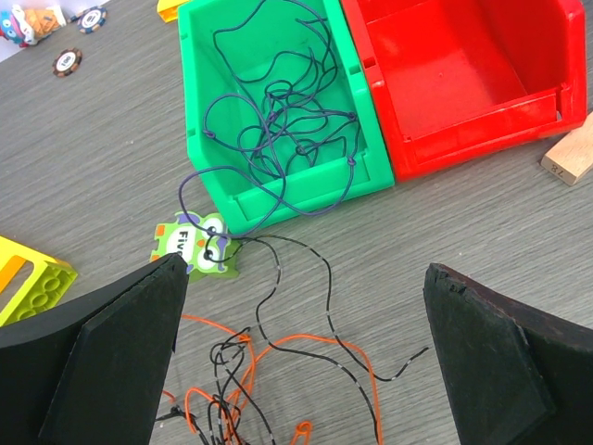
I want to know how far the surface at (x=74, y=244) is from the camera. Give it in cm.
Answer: Somewhere near 37.4 cm.
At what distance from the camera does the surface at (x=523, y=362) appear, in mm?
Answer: About 79 mm.
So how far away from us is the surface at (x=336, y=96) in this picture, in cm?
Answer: The camera is 33.2 cm from the surface at (x=336, y=96).
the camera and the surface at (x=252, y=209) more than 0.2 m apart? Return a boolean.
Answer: True
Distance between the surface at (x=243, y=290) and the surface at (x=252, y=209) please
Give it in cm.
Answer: approx 6.6 cm
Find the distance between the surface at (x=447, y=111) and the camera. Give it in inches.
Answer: I'd say 11.7 in.
